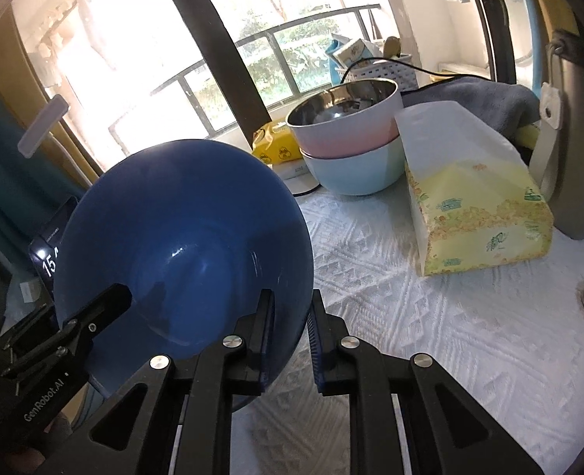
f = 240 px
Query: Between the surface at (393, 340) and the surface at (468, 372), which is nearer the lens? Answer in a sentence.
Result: The nearer to the camera, of the surface at (468, 372) and the surface at (393, 340), is the surface at (468, 372).
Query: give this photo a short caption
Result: gripper holding up a bowl by a window
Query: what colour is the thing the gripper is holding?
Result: dark blue
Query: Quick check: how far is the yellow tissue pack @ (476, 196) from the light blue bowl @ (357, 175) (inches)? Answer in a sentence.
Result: The yellow tissue pack @ (476, 196) and the light blue bowl @ (357, 175) are 4.2 inches apart.
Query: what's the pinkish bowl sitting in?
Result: a light blue bowl
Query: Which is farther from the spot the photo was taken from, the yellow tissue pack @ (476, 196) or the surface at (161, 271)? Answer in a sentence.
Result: From the camera's viewpoint, the farther of the yellow tissue pack @ (476, 196) and the surface at (161, 271) is the surface at (161, 271).
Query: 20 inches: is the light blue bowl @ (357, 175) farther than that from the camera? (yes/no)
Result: No.
